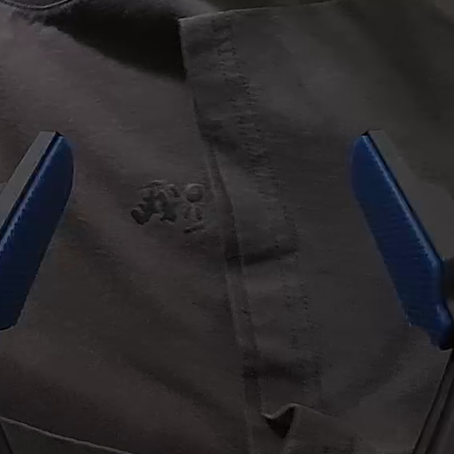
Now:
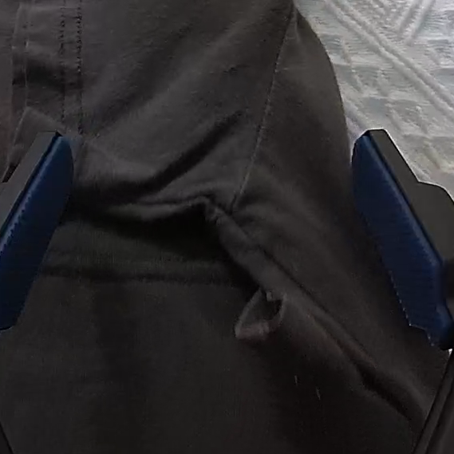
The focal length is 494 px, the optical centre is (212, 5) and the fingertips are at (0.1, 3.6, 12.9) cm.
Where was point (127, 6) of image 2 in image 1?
[358, 288]
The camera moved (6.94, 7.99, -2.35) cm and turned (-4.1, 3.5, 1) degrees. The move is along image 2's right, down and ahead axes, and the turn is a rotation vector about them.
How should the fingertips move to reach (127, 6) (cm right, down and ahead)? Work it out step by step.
In image 1: (358, 288)
Lens distortion: too large to triangulate
Estimated depth ≈ 16.8 cm
Right of the camera = (x - centre x) × depth / focal length = (127 - 212) × 16.8 / 494 = -2.9 cm
Down from the camera = (y - centre y) × depth / focal length = (6 - 5) × 16.8 / 494 = 0.0 cm
From the fingertips = (right, down, depth) - fingertips = (-2.9, 0.0, 16.8) - (0.1, 3.6, 12.9) = (-3.0, -3.6, 3.9) cm
Between the fingers? no
